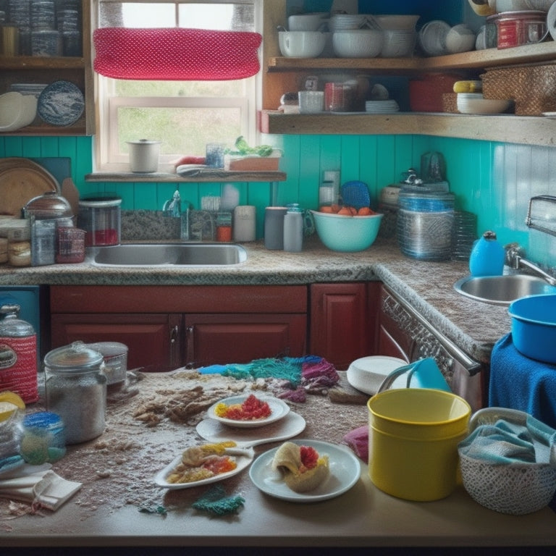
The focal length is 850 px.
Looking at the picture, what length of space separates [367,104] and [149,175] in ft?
3.87

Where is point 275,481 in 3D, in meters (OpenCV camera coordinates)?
(-0.01, 0.40, 1.68)

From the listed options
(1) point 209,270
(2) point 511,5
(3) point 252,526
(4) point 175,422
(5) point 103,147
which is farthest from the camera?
(5) point 103,147

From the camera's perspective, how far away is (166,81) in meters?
4.61

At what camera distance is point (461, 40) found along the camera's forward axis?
3740mm

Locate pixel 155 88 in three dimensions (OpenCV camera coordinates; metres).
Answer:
(-0.67, -1.03, 4.62)

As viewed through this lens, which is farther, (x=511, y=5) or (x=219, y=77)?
(x=219, y=77)

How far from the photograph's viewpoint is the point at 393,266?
150 inches

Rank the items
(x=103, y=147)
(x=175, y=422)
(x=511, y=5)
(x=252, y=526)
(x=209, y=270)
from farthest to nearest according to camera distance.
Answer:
(x=103, y=147)
(x=209, y=270)
(x=511, y=5)
(x=175, y=422)
(x=252, y=526)

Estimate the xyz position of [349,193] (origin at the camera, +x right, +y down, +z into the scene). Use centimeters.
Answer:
(38, -45, 459)

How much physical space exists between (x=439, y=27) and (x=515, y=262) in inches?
53.2

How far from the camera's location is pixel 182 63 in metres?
4.40

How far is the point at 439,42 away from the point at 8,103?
2.16 m

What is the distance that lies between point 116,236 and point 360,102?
4.74 ft

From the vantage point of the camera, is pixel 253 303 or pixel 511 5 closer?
pixel 511 5

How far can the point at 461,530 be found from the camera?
1.52 metres

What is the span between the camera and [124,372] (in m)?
2.23

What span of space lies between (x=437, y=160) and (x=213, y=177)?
1181 mm

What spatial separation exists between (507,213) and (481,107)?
55 cm

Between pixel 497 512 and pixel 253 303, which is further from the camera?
pixel 253 303

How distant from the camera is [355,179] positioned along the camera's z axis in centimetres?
464

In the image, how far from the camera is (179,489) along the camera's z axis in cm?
166

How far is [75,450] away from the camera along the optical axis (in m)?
1.85
